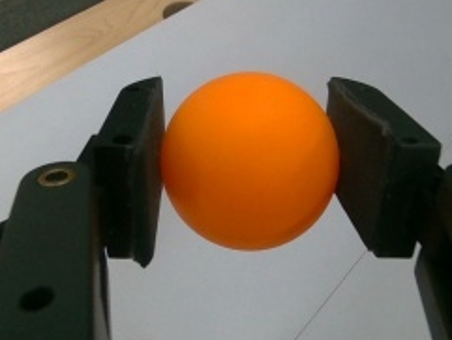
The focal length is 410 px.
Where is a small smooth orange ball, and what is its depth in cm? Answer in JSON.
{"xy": [248, 145], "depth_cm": 9.5}
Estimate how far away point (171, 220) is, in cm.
30.0
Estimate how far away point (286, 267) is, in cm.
28.1
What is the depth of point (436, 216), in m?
0.08
